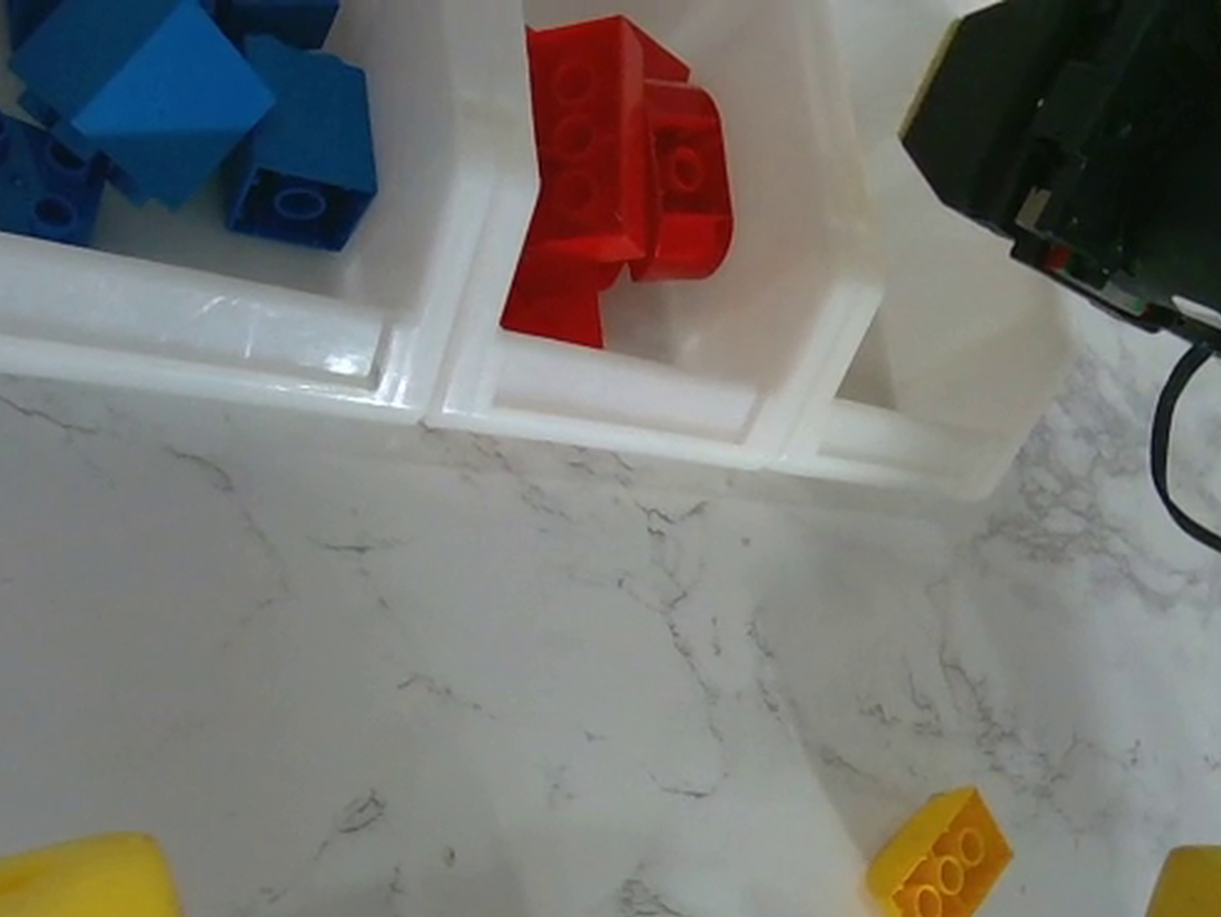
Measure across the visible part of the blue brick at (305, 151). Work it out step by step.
Physical size: about 4.8 cm
Edges: (291, 240), (321, 55)
Size in the image = sqrt((321 - 291)^2 + (240 - 55)^2) = 187 px
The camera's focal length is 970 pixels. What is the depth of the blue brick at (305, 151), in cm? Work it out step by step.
Distance = focal length * physical size / size in the image = 970 * 4.8 / 187 = 24.9 cm
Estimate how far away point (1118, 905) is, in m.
0.427
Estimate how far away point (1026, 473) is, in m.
0.470
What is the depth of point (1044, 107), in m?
0.236
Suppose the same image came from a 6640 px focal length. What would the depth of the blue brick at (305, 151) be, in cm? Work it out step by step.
Distance = focal length * physical size / size in the image = 6640 * 4.8 / 187 = 170.4 cm
